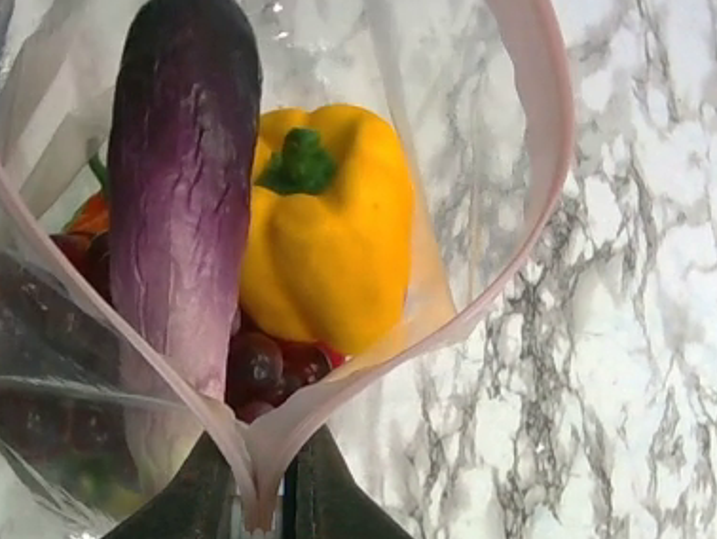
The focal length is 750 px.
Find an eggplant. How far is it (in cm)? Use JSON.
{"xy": [190, 82], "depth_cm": 19.2}
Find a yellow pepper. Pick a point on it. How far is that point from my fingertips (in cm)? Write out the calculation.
Where the fingertips would meet: at (278, 437), depth ≈ 14.9 cm
Yellow pepper: at (332, 192), depth ≈ 23.6 cm
Ahead = object depth − fingertip depth = 23.6 − 14.9 = 8.7 cm
Right of the fingertips ≈ 1.4 cm
Down from the fingertips ≈ -6.6 cm
Total distance = √(ahead² + right² + down²) = √(8.7² + 1.4² + (-6.6)²) = 11.0 cm
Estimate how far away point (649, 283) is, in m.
0.615
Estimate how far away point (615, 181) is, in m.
0.609
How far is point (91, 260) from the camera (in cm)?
22.8
